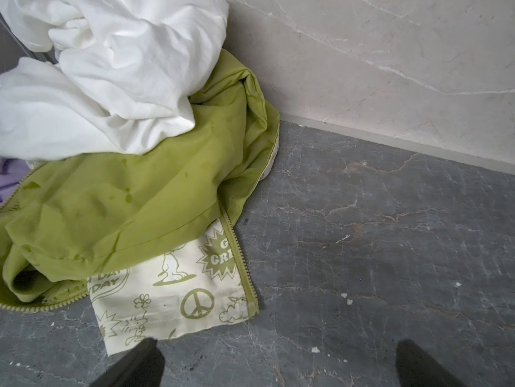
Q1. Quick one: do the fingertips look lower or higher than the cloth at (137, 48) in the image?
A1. lower

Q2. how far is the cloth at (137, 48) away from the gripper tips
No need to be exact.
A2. 23 cm

